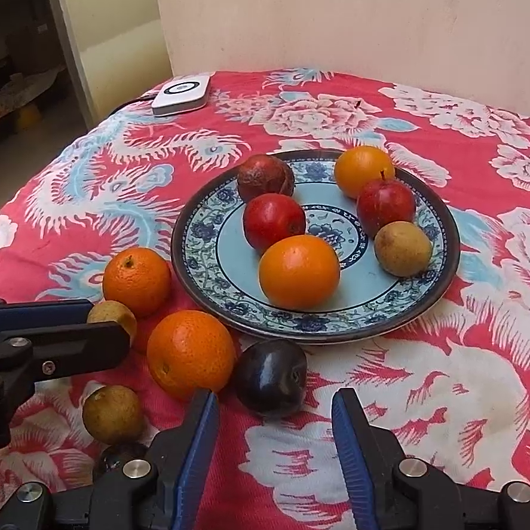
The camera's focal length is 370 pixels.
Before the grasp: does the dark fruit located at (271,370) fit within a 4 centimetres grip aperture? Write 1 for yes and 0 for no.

1

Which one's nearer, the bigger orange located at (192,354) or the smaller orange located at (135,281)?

the bigger orange

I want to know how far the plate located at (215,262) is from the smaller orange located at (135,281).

~4 centimetres

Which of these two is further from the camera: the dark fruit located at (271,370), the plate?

the plate

